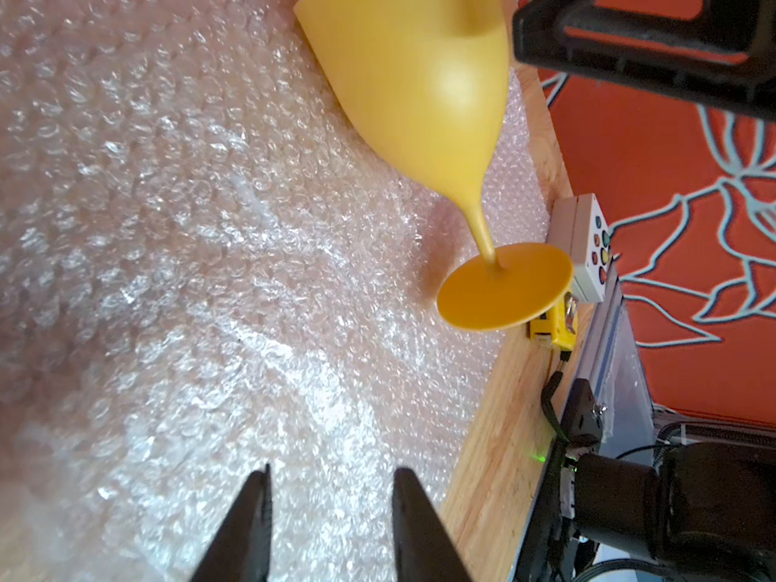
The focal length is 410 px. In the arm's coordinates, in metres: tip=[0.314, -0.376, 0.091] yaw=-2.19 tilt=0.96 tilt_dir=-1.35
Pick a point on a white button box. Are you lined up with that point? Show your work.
White button box: at (587, 244)
Spot straight below the gripper: (194, 439)
Error right in the image ≈ 0.341 m
Error up in the image ≈ 0.108 m
Image right, in the arm's axes = (cos(yaw), sin(yaw)) = (cos(-2.19), sin(-2.19)) = (-0.580, -0.814)
Image up, in the arm's axes = (-sin(yaw), cos(yaw)) = (0.814, -0.580)
Move = error right × image right + error up × image up = 0.341 × (-0.580, -0.814) + 0.108 × (0.814, -0.580) = (-0.110, -0.340) m
Goal = tip + move = (0.314, -0.376) + (-0.110, -0.340) = (0.204, -0.716) m
Distance to move = √((-0.110)² + (-0.340)²) = 0.357 m
Lined up (within 0.02 m)? 0.357 ≥ 0.02, so no
